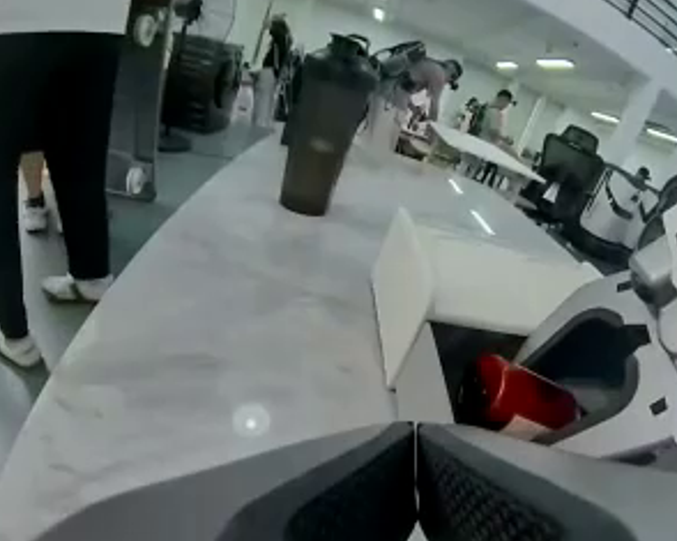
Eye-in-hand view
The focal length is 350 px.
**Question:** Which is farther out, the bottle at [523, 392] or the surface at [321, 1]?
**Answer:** The surface at [321, 1]

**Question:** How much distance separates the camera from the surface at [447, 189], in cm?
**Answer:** 79.7 cm

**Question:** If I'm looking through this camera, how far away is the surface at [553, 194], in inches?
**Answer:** 99.5 in

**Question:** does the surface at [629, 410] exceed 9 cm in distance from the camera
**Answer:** Yes

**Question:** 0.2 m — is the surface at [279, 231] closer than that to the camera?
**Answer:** No

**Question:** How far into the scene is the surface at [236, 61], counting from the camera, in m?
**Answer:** 3.239 m

